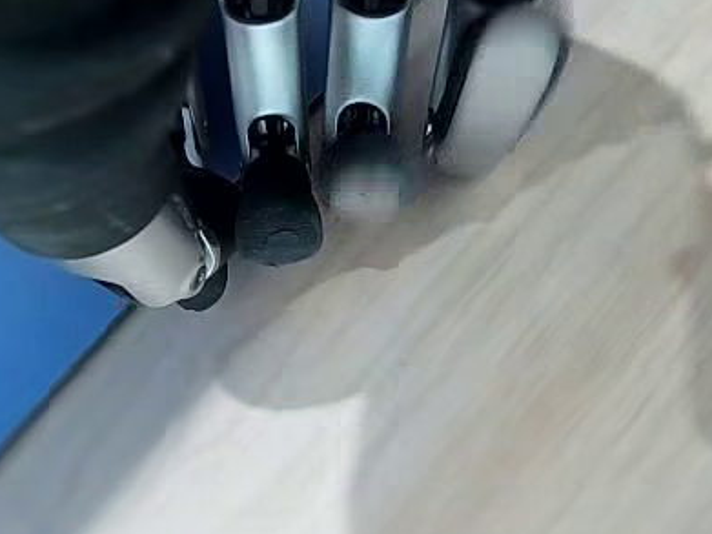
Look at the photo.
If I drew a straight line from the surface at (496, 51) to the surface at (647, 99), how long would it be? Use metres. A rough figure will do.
approx. 0.07 m
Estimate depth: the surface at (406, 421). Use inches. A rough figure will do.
approx. 6 in
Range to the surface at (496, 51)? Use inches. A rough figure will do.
approx. 4 in
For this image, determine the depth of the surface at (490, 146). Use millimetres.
approx. 128 mm
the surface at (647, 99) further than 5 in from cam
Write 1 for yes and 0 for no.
1
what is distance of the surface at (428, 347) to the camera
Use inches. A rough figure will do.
approx. 6 in
